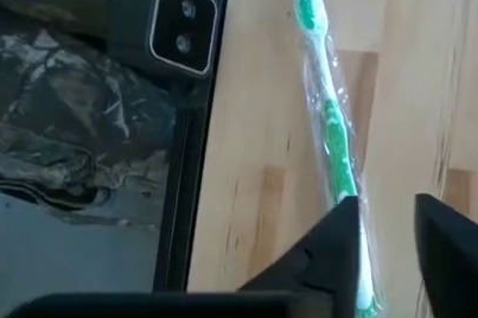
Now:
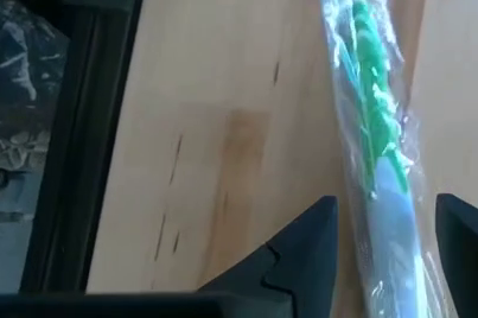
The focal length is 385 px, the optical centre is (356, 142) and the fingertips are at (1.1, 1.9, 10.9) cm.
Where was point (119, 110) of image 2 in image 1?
[202, 166]
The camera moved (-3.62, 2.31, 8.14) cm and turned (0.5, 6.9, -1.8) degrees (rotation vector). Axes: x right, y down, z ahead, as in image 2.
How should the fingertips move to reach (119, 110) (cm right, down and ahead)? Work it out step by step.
Same point in image 1: (202, 166)
Lens distortion: small
Corrected for the turn = (202, 166) rotated by (-0.5, -6.9, 1.8) degrees = (144, 165)
Shift in y = 165 − 110 = 55 px
Pixels from centre = 165 − 142 = 23 px
Depth = (focal length × move down − pixels from centre × move ahead) ÷ shift = (385 × 2.31 − 23 × 8.14) ÷ 55 = (889.35 − 187.22) ÷ 55 = 702.13 ÷ 55 = 12.8 cm
Right of the camera = (x − centre x) × depth ÷ focal length = (119 − 356) × 12.8 ÷ 385 = -7.9 cm
Down from the camera = (y − centre y) × depth ÷ focal length = (110 − 142) × 12.8 ÷ 385 = -1.1 cm
From the fingertips = (right, down, depth) − fingertips = (-7.9, -1.1, 12.8) − (1.1, 1.9, 10.9) = (-9.0, -3.0, 1.9) cm
Would closing now pinch that exact spot? no
